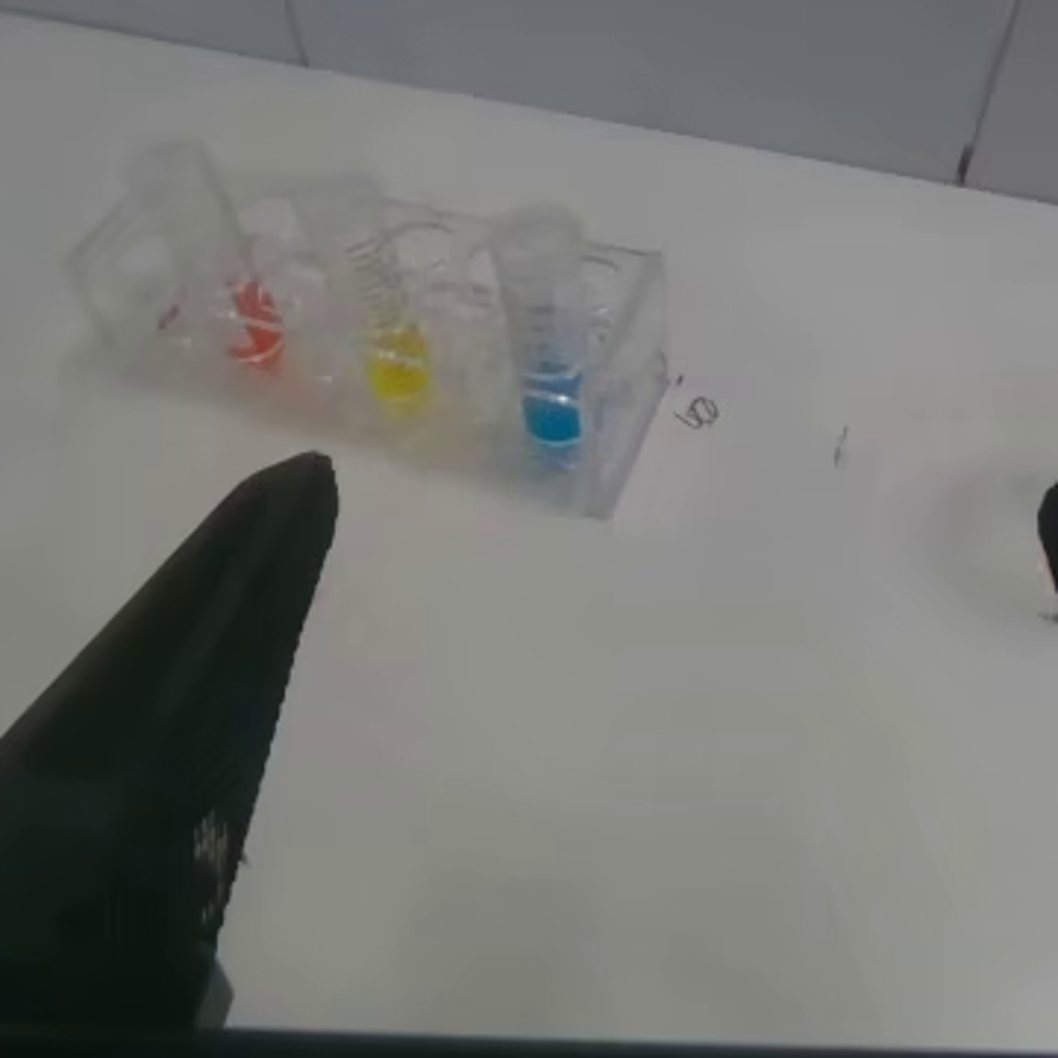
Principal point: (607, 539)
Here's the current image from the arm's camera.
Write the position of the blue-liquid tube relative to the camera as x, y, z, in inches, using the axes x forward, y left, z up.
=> (12.5, 0.9, 3.9)
